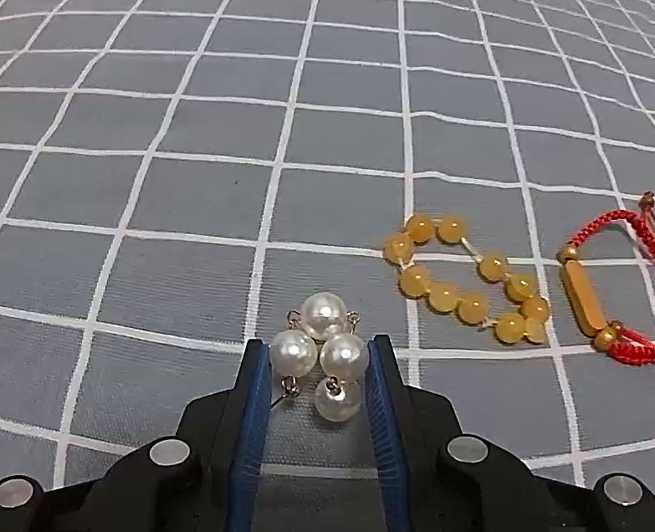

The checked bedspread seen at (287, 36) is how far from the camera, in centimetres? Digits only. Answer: 24.1
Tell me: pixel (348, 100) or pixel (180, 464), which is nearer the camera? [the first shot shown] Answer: pixel (180, 464)
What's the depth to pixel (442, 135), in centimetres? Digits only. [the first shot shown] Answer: 21.0
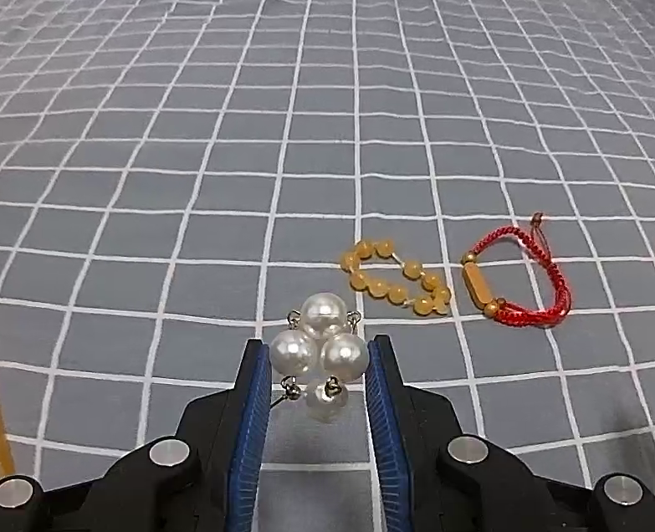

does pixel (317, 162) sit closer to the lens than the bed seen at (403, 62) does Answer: yes
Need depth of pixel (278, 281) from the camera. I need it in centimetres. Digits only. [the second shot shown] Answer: 26.6
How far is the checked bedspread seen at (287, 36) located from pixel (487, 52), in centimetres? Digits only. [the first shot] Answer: 10.9
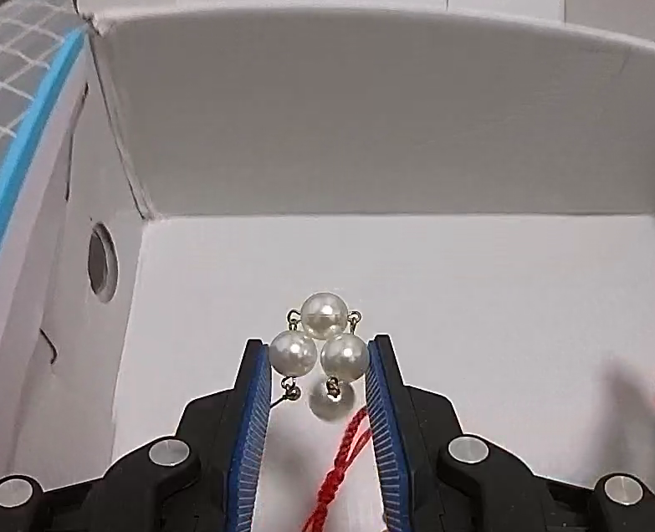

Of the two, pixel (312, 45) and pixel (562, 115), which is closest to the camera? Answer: pixel (312, 45)
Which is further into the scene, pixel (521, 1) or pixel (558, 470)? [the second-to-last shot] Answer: pixel (521, 1)
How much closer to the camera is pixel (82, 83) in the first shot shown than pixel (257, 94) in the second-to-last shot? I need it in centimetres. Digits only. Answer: 17.4
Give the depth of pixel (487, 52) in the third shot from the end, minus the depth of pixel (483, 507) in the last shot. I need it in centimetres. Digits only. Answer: 18.8
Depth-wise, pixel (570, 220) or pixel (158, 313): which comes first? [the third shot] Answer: pixel (158, 313)
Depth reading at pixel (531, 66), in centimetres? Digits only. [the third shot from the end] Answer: 25.2
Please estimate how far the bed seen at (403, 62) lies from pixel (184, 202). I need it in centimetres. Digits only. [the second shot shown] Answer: 25.1
